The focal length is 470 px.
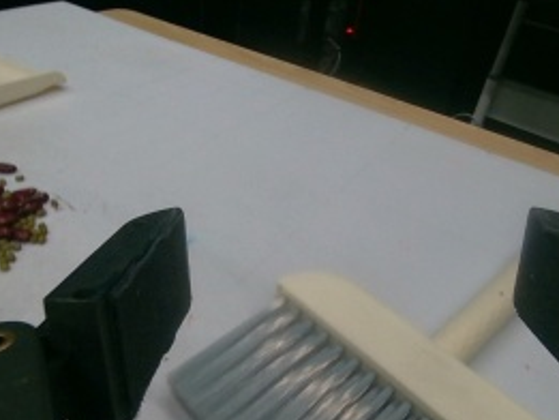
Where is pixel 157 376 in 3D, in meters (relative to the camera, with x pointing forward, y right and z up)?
(0.211, -0.054, -0.074)

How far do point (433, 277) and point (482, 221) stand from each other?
0.271 ft

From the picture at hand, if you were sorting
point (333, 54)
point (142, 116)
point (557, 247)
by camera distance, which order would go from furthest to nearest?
point (333, 54) → point (142, 116) → point (557, 247)

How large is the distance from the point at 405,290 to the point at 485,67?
1.545m

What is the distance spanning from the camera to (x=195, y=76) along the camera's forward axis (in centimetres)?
50.1

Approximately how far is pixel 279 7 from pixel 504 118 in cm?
87.5

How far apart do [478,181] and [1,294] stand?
0.341 m

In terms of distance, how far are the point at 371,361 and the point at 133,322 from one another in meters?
0.171

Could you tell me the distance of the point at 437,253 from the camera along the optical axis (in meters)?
0.297

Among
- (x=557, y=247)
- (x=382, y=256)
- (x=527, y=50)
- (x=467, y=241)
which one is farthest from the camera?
(x=527, y=50)

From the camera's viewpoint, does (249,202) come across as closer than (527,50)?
Yes

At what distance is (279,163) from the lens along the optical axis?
0.370m

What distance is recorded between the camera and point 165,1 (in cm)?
150.4

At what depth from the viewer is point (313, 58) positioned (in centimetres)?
195.4

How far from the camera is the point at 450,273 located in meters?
0.282

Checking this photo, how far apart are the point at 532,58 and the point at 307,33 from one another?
0.836m

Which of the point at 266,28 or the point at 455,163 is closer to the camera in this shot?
the point at 455,163

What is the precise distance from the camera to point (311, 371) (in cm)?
21.7

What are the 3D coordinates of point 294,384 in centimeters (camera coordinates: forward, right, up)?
(21.1, 0.7, -8.0)

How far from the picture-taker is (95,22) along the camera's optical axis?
0.604 m

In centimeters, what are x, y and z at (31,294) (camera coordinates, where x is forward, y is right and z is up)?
(24.3, -12.5, -4.3)

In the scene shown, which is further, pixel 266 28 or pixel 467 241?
pixel 266 28

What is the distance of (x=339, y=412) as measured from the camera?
20.0 cm
